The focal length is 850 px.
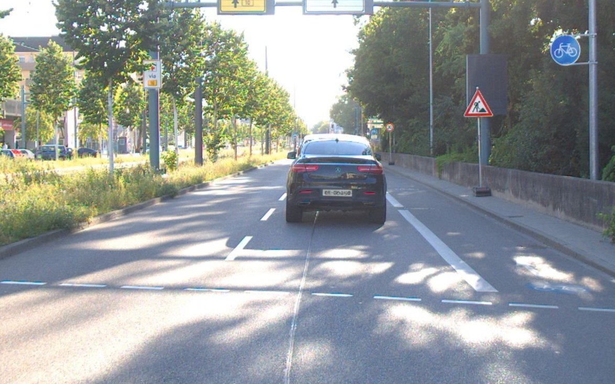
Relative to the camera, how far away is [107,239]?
1424cm

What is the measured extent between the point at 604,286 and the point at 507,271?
1.35 m

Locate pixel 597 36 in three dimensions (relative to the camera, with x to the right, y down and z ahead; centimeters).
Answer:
(671, -343, 1915)

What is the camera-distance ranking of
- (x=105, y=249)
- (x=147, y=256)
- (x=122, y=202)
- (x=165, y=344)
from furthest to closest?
(x=122, y=202) → (x=105, y=249) → (x=147, y=256) → (x=165, y=344)

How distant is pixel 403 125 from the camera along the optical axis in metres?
63.1

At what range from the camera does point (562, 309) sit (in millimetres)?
8454

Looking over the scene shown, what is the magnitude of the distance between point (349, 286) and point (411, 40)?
36597mm

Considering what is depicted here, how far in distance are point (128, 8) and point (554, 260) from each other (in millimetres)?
14286

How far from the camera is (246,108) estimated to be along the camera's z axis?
2065 inches

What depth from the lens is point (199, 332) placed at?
7.19 m

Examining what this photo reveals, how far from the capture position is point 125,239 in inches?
562

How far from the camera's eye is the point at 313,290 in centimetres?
935

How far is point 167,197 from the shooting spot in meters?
22.8

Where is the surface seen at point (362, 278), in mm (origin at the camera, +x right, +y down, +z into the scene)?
(669, 1001, 10299)

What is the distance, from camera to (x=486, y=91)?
27.6 meters

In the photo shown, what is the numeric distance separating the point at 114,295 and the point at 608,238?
8092 millimetres

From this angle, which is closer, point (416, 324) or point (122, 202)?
point (416, 324)

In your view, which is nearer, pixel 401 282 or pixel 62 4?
pixel 401 282

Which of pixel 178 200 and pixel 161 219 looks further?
pixel 178 200

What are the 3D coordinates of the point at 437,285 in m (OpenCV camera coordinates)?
(1.51, 1.04, 9.82)

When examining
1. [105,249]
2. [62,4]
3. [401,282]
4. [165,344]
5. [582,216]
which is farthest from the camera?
[62,4]

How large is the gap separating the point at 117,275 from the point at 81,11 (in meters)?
13.6

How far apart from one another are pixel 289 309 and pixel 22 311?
98.0 inches
